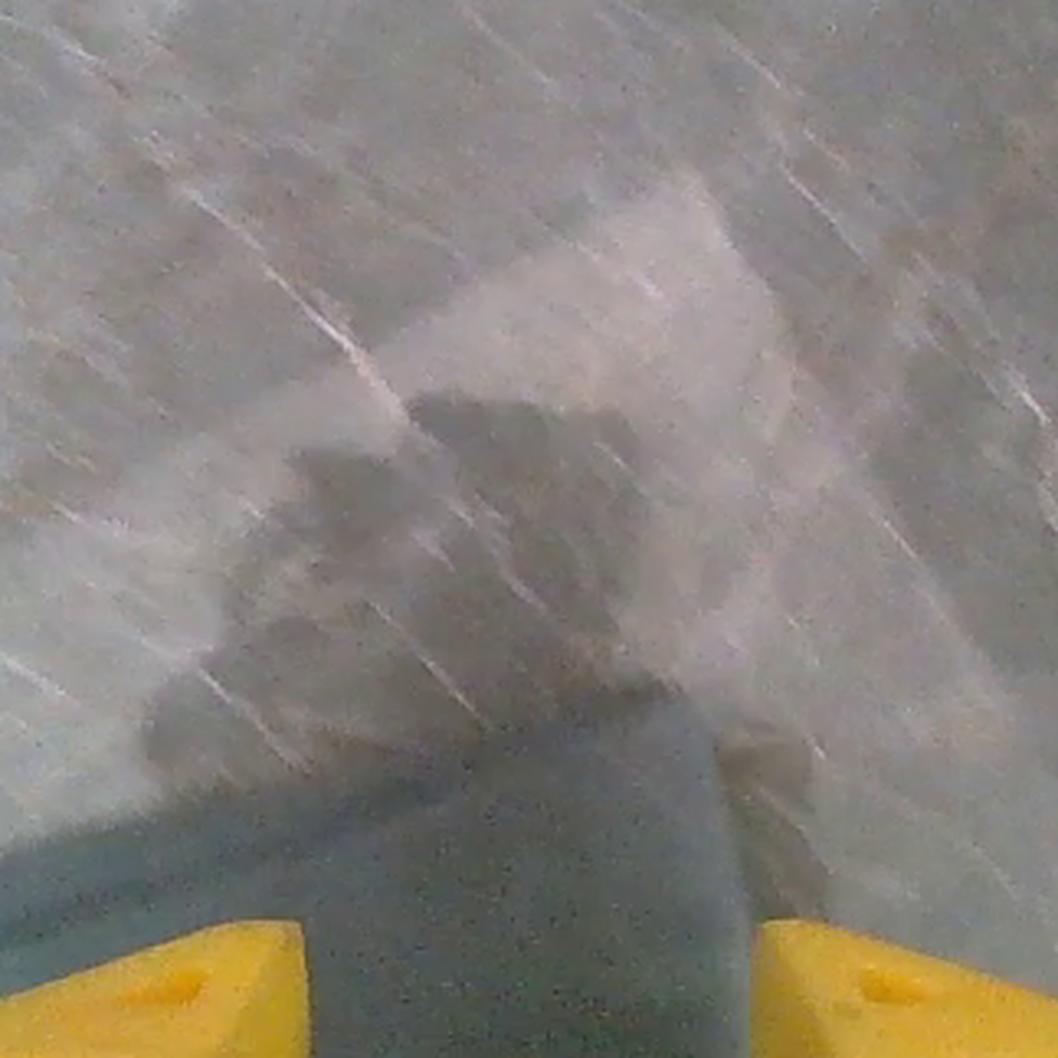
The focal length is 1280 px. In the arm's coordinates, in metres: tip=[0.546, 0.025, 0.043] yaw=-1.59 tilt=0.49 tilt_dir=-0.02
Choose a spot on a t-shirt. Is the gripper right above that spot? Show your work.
T-shirt: pixel (515, 941)
Spot straight below the gripper: (531, 902)
Gap right in the picture ≈ -0.002 m
Gap up in the picture ≈ -0.004 m
Picture right, in the arm's axes = (cos(yaw), sin(yaw)) = (cos(-1.59), sin(-1.59)) = (-0.019, -1.000)
Picture up, in the arm's axes = (-sin(yaw), cos(yaw)) = (1.000, -0.019)
Move = gap right × picture right + gap up × picture up = -0.002 × (-0.019, -1.000) + (-0.004) × (1.000, -0.019) = (-0.004, 0.002) m
New position = tip + move = (0.546, 0.025) + (-0.004, 0.002) = (0.542, 0.027) m
Distance to move = √((-0.004)² + 0.002²) = 0.004 m
Lined up (within 0.02 m)? 0.004 < 0.02, so yes
